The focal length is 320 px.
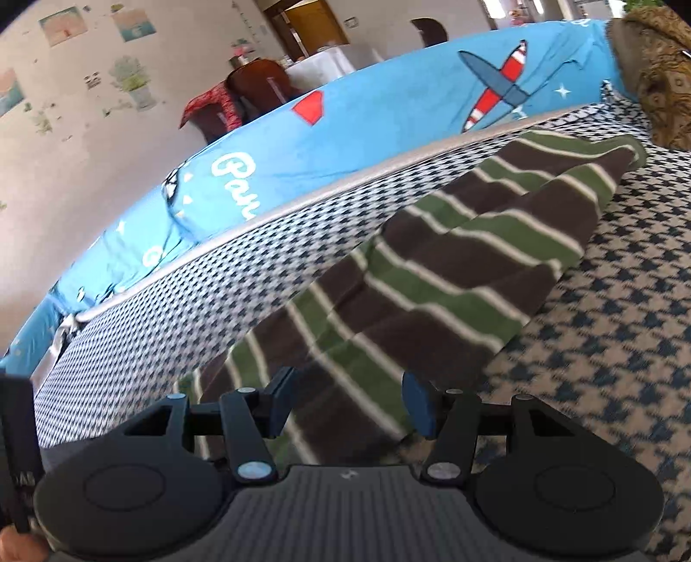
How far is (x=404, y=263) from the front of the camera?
0.924 ft

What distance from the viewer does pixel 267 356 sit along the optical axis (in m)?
0.286

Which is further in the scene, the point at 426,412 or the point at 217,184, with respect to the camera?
the point at 217,184

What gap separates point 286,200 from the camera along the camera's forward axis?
21.67 inches

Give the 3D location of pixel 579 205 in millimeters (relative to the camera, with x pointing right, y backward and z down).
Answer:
(176, -191, -72)

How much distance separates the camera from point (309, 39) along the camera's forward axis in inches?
124.39

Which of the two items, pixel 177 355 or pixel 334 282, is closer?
pixel 334 282

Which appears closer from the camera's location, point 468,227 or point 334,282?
point 468,227

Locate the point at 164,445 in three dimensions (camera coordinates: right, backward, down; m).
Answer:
(-0.041, -0.058, 0.032)

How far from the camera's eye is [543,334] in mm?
183

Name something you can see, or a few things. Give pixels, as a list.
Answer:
- brown patterned cloth (660, 73)

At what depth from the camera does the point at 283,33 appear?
9.498 feet

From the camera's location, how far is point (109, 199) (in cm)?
131.0

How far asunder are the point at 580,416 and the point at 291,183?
0.532 m

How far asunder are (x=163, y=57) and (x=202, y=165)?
1.975m

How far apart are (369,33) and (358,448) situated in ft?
14.178

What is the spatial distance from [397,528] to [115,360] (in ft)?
2.138

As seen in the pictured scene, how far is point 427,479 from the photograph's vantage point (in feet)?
0.177
